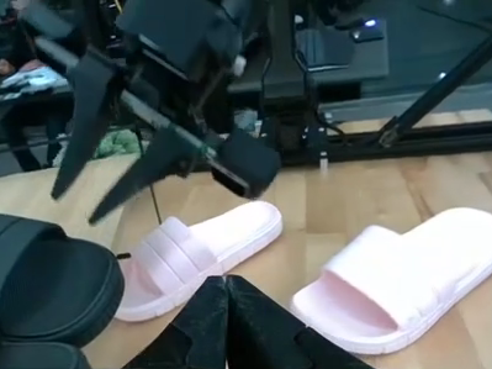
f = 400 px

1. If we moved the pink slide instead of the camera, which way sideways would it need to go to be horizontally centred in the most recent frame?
Left
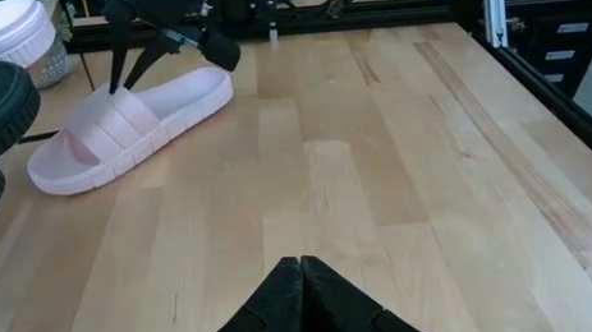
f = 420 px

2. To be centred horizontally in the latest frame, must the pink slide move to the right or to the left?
Right
